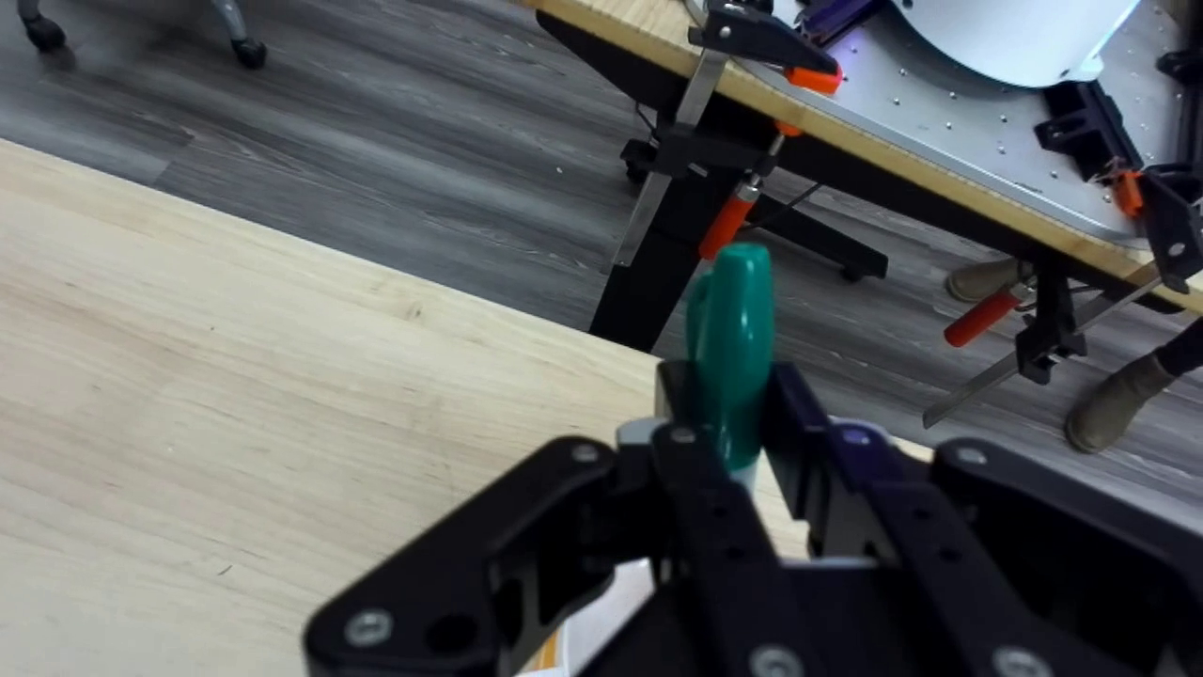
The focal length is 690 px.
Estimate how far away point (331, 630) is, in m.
0.081
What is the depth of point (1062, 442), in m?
1.557
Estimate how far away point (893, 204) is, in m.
0.517
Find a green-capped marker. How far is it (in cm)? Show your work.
Pixel: (728, 316)
Endpoints: (695, 363), (770, 367)
Span in pixels = √((770 - 695)² + (367 - 363)²) = 75 px
True span ≈ 1.7 cm
Distance = focal length · true span / span in pixels = 690 · 1.7 / 75 = 15.6 cm
